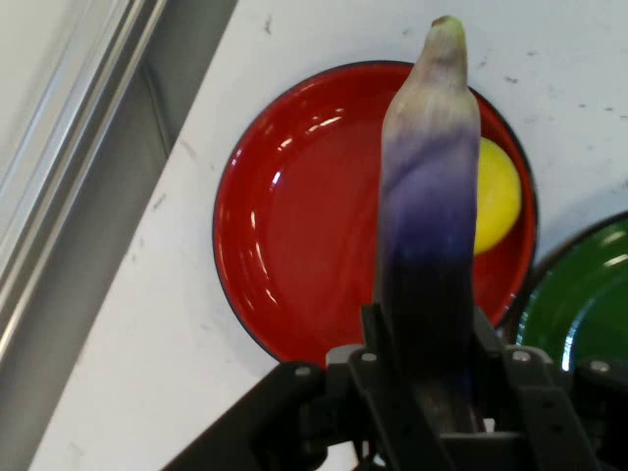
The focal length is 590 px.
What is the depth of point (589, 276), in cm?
41.5
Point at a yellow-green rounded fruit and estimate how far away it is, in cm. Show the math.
Location: (497, 177)
Endpoints: (496, 243), (501, 149)
Size in the image = √((501 - 496)² + (243 - 149)²) = 94 px
Actual size ≈ 6.3 cm
Distance from the camera = focal length · actual size / size in the image = 590 · 6.3 / 94 = 39.5 cm
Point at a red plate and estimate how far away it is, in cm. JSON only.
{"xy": [295, 211], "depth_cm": 49.5}
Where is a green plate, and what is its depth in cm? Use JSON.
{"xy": [574, 318], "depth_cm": 41.7}
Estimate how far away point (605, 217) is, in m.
0.425
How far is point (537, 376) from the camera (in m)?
0.124
